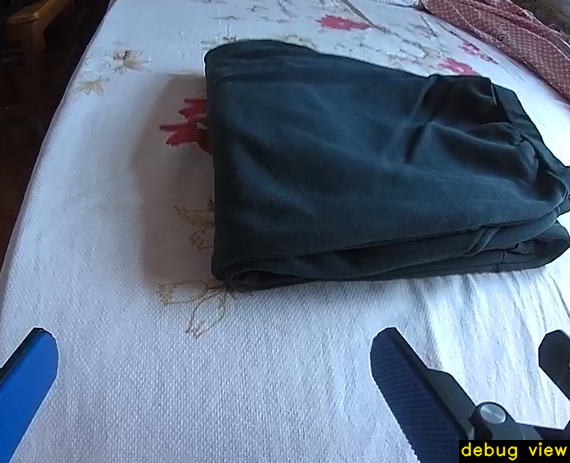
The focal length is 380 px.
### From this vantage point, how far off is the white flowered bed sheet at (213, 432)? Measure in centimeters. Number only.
15.1

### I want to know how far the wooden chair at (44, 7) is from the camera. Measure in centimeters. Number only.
62.7

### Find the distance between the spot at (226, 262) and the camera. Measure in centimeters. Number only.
19.0

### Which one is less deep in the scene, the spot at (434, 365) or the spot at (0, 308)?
spot at (0, 308)

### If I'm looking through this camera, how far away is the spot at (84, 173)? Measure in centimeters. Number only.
24.0

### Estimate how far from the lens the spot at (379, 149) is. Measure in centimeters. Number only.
25.9

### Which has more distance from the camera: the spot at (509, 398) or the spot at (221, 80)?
spot at (221, 80)

